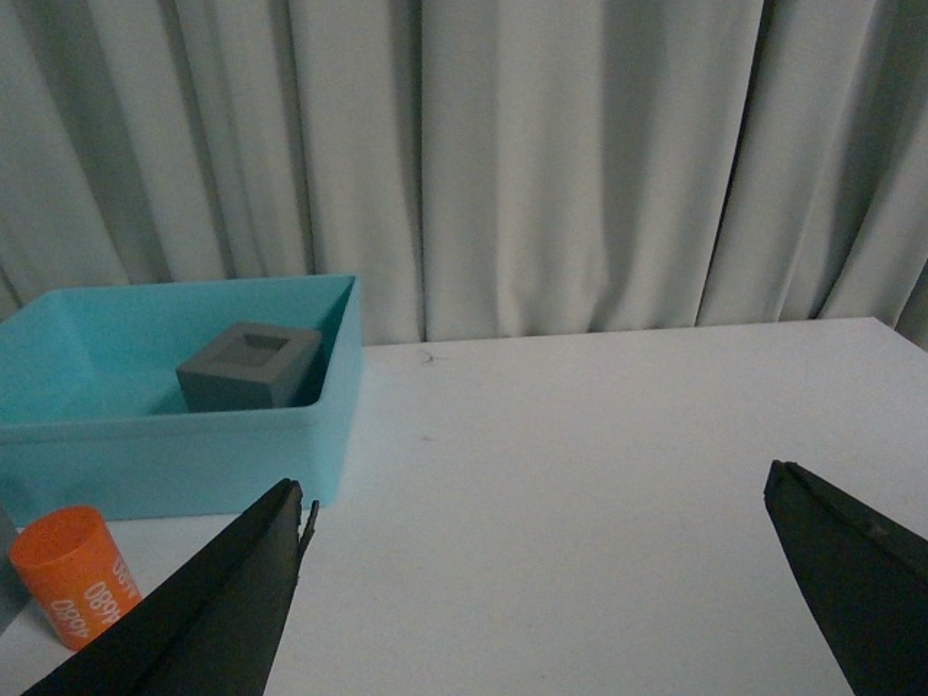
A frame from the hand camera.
Q: Relative to the TCP, is the orange cylinder off to the right?
A: No.
Q: How far ahead along the tool axis is the orange cylinder from the TCP? Give it in centimetres. Leave out the unit.
A: 14.7
